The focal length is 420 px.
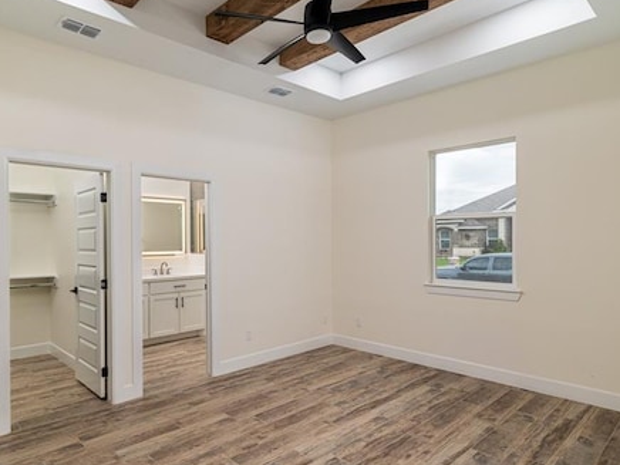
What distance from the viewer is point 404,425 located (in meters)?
3.41

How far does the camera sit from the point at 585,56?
4011 mm

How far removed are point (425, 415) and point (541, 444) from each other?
814 mm

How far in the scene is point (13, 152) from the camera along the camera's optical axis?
3.13 m

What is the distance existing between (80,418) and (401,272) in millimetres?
3694

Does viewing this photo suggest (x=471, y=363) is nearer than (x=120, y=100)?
No

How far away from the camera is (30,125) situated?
3.23 metres

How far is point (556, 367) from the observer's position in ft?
13.6

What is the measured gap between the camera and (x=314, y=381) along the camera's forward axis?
4379 millimetres

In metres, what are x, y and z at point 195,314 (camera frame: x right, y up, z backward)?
(-1.73, -1.24, -6.20)

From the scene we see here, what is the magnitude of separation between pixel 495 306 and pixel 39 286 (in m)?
5.42

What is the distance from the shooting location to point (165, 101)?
4.14m

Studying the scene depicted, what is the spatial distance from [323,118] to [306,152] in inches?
23.3

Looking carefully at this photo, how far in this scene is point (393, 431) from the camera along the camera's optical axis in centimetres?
330

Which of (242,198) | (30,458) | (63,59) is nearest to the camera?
(30,458)

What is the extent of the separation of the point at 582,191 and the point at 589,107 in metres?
0.74

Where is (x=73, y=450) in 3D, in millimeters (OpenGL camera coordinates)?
(-1676, -1537, -2839)

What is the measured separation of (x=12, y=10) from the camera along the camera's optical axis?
9.50 ft

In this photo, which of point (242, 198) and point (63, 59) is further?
point (242, 198)

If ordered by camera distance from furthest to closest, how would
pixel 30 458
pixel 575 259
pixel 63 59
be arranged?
1. pixel 575 259
2. pixel 63 59
3. pixel 30 458

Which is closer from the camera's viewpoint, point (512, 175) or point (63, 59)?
point (63, 59)

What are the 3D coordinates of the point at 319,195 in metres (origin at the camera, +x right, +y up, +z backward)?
(0.10, 0.50, -5.82)

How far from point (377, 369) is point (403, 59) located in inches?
133
